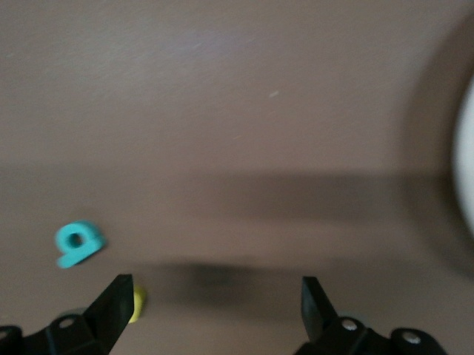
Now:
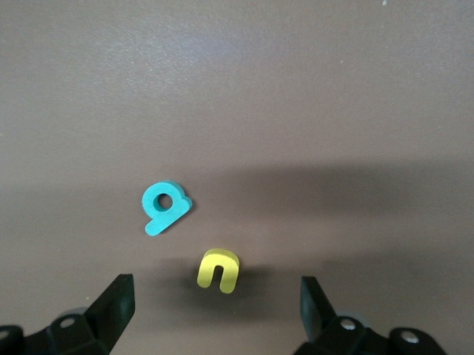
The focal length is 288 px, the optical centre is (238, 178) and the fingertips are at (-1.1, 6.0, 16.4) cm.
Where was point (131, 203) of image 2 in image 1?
[41, 242]
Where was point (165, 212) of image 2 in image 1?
[78, 248]
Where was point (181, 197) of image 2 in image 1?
[92, 237]
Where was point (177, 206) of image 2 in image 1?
[90, 244]
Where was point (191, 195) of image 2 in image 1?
[103, 235]
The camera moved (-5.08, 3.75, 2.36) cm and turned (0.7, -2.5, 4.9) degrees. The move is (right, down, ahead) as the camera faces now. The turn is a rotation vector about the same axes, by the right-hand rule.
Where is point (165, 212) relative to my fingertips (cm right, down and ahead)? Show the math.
Same point in image 1: (78, 248)
Lens distortion: small
Corrected for the turn = (78, 248) rotated by (-0.7, 2.5, -4.9) degrees = (100, 263)
Parallax in x = 100 − 165 = -65 px
Pixels from centre = 100 − 238 = -138 px
Depth = (focal length × move right − pixels from centre × move ahead) / parallax = (288 × (-5.08) − (-138) × 2.36) / (-65) = (-1463.04 − (-325.68)) / (-65) = -1137.36 / (-65) = 17.5 cm
Right of the camera = (x − centre x) × depth / focal length = (165 − 238) × 17.5 / 288 = -4.4 cm
Down from the camera = (y − centre y) × depth / focal length = (212 − 178) × 17.5 / 288 = 2.1 cm
From the fingertips = (right, down, depth) − fingertips = (-4.4, 2.1, 17.5) − (-1.1, 6.0, 16.4) = (-3.3, -3.9, 1.1) cm
Between the fingers? no
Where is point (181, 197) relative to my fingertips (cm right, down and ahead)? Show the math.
Same point in image 1: (92, 237)
Lens distortion: small
Corrected for the turn = (92, 237) rotated by (-0.7, 2.5, -4.9) degrees = (113, 251)
Parallax in x = 113 − 181 = -68 px
Pixels from centre = 113 − 238 = -125 px
Depth = (focal length × move right − pixels from centre × move ahead) / parallax = (288 × (-5.08) − (-125) × 2.36) / (-68) = (-1463.04 − (-295)) / (-68) = -1168.04 / (-68) = 17.2 cm
Right of the camera = (x − centre x) × depth / focal length = (181 − 238) × 17.2 / 288 = -3.4 cm
Down from the camera = (y − centre y) × depth / focal length = (197 − 178) × 17.2 / 288 = 1.1 cm
From the fingertips = (right, down, depth) − fingertips = (-3.4, 1.1, 17.2) − (-1.1, 6.0, 16.4) = (-2.3, -4.9, 0.8) cm
Between the fingers? no
